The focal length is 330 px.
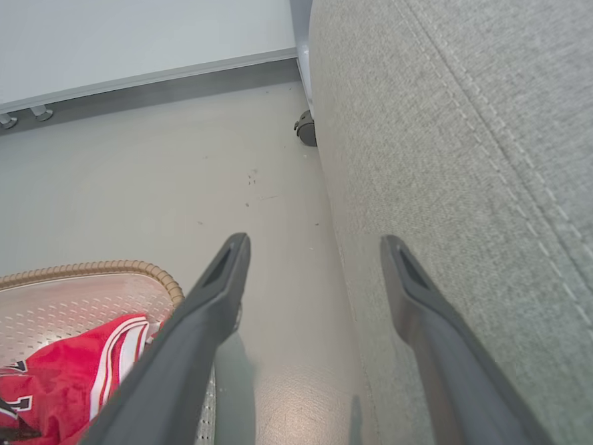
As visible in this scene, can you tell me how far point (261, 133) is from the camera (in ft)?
1.997

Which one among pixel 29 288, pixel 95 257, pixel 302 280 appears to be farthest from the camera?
pixel 95 257

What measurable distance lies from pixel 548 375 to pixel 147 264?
29.9cm

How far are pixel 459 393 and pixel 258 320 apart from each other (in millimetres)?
381

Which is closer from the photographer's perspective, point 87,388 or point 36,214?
point 87,388

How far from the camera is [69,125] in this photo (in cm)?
70.3

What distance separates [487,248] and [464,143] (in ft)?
0.135

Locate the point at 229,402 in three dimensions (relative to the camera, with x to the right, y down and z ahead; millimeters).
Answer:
(-76, 205, 375)

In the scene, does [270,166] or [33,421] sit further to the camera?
[270,166]

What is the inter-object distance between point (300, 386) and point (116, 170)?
496 mm

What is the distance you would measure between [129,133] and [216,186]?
25.7 centimetres

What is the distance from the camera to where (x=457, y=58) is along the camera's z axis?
0.441 ft

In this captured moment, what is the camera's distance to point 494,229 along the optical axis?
105 mm

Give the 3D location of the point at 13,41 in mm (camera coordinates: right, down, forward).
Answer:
(-495, -316, 553)

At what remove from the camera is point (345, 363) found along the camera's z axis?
0.382 m

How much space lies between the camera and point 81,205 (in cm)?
56.9

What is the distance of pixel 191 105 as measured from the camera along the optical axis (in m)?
0.682

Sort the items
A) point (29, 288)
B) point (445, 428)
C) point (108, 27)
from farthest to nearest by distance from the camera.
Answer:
point (108, 27)
point (29, 288)
point (445, 428)

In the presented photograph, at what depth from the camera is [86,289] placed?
0.334 m

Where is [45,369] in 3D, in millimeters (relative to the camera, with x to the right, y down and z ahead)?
(-263, 154, 341)

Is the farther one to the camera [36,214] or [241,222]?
[36,214]

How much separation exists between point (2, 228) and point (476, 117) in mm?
733

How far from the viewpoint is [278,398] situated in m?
0.372
